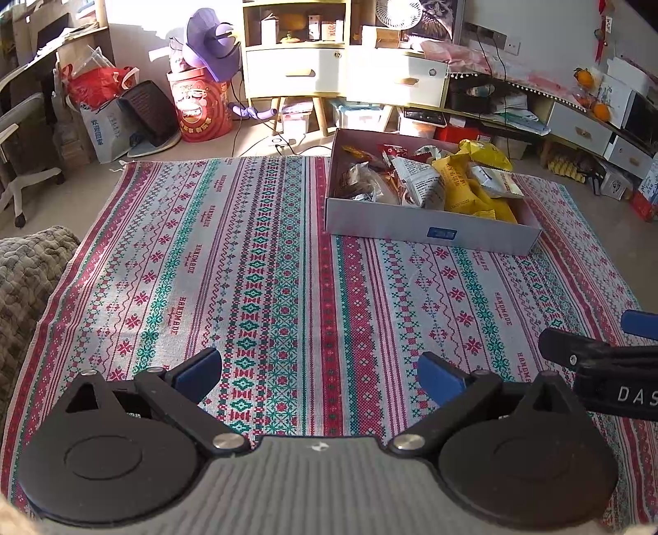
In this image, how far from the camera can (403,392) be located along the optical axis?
0.703ft

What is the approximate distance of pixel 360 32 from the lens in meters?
0.842

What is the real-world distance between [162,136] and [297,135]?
1.999ft

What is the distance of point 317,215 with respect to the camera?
1.144ft

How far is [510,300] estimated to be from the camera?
268mm

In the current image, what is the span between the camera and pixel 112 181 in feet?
3.394

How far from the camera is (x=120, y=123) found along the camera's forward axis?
40.93 inches

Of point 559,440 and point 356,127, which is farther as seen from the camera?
point 356,127

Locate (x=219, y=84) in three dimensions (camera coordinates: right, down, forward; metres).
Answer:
(-0.418, -0.821, 1.038)

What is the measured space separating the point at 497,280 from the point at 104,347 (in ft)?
1.297

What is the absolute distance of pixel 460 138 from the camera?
1094 millimetres

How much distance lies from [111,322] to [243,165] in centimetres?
28.5

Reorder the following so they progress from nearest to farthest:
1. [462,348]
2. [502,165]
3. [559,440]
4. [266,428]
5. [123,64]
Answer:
[559,440], [266,428], [462,348], [502,165], [123,64]

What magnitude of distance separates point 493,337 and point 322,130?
3.783 ft

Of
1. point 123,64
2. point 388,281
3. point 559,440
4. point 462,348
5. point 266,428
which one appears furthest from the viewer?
point 123,64

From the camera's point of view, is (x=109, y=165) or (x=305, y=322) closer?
(x=305, y=322)

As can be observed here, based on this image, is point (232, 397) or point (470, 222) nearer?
point (232, 397)

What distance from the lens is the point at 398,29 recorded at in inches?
33.22

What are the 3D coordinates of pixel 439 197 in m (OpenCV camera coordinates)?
(0.123, -0.086, 0.290)

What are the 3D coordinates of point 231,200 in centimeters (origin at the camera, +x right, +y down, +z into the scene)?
(-11.1, -10.1, 36.5)

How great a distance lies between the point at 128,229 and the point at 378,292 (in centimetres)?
30.9

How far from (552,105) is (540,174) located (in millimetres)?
357

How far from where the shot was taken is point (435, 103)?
0.996 metres
